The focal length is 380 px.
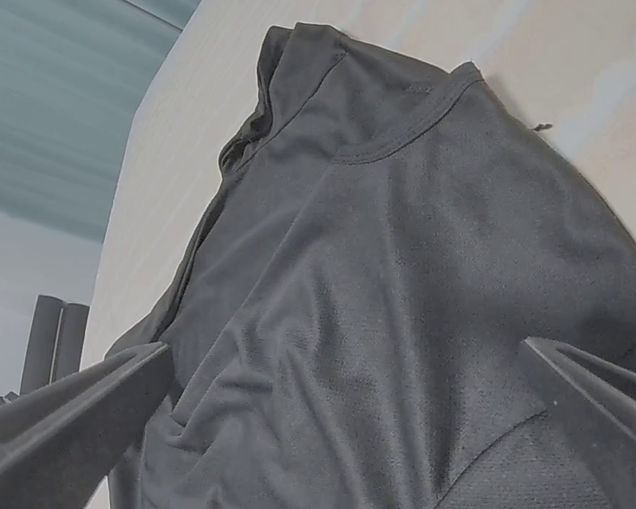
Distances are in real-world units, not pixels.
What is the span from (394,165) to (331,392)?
0.12 metres

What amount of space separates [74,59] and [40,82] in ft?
0.76

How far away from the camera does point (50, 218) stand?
7.161 feet

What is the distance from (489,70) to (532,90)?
0.03 metres

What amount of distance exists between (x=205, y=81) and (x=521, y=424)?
0.66 m

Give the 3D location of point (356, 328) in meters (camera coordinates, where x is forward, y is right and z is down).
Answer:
(0.192, 0.019, 0.037)

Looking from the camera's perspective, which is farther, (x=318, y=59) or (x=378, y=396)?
(x=318, y=59)

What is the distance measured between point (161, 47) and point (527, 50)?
5.682 ft

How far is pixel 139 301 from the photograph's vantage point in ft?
1.78

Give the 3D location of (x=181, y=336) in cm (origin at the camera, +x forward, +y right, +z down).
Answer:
(37.1, -13.3, 8.3)

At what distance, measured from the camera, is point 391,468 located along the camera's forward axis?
0.513 ft

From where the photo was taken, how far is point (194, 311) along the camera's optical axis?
0.36 meters

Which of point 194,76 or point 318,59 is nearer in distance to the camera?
point 318,59

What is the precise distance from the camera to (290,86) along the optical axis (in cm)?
30.4

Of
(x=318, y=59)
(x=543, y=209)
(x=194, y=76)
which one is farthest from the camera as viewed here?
(x=194, y=76)

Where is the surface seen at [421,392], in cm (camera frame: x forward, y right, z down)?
(15.4, 4.1, 5.8)

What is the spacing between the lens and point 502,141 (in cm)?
14.1

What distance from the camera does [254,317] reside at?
27.2cm

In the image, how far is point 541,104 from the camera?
0.465ft

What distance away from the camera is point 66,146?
1.77m

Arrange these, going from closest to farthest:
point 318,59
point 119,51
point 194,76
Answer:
point 318,59 → point 194,76 → point 119,51

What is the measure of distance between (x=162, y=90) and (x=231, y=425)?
1023mm

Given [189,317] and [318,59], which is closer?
[318,59]
